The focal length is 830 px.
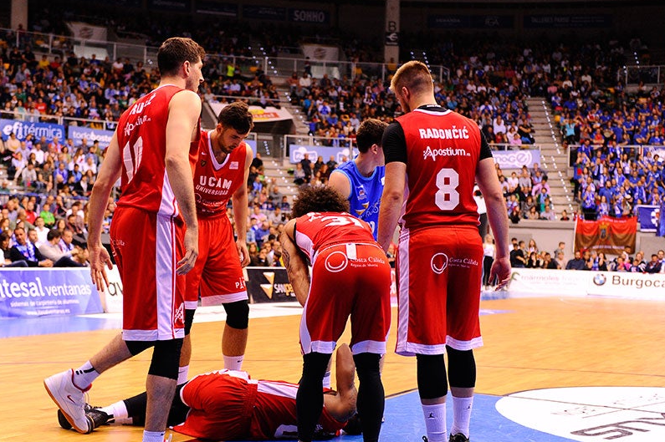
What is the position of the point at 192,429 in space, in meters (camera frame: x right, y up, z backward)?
(-0.91, -1.36, -5.38)

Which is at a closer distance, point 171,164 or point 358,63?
point 171,164

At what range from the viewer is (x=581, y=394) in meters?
7.20

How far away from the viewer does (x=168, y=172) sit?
425 cm

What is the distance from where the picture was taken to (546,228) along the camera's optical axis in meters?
28.0

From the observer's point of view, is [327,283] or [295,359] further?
[295,359]

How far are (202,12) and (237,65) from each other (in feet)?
25.0

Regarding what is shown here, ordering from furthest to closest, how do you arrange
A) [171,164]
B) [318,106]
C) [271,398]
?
[318,106]
[271,398]
[171,164]

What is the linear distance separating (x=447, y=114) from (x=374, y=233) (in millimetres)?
1843

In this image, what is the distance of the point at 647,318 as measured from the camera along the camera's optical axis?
1609 centimetres

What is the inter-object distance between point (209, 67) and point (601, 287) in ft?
55.2

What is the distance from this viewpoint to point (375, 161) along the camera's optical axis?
20.0ft

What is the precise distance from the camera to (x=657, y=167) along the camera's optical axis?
1113 inches

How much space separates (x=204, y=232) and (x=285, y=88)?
2812cm

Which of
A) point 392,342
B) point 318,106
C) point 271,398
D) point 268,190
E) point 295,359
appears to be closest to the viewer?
point 271,398

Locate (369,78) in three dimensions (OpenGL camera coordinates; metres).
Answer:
(1.48, 5.77, -33.79)

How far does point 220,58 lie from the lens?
32.3m

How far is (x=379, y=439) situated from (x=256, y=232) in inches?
622

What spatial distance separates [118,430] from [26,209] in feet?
42.4

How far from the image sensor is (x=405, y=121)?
4829 mm

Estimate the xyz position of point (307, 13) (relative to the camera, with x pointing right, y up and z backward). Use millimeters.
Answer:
(-1220, 10036, -40431)

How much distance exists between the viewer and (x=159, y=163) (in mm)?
4479

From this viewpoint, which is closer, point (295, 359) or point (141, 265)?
point (141, 265)
